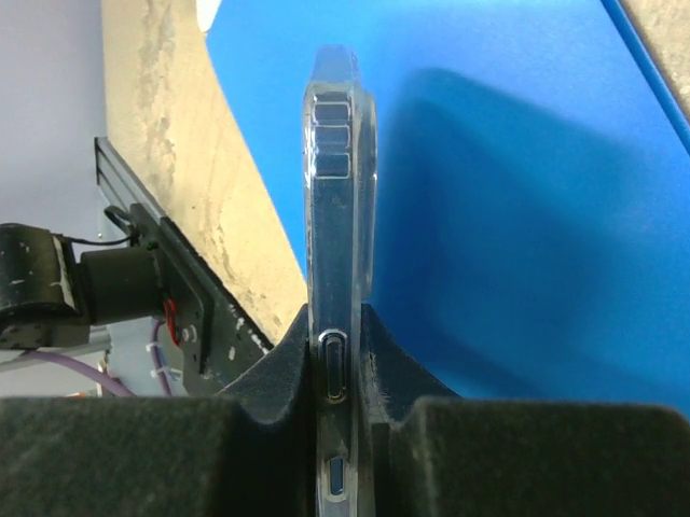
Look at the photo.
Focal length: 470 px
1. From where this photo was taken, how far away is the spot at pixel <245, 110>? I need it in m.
Roughly 0.229 m from the viewpoint.
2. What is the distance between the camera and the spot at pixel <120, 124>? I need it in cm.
Close to 51.2 cm.
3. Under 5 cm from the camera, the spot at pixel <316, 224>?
Nope.
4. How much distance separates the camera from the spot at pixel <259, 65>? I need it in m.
Roughly 0.214 m.
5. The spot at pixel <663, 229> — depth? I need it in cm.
Estimated at 10.4 cm.
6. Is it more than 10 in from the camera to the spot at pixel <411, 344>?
Nope.
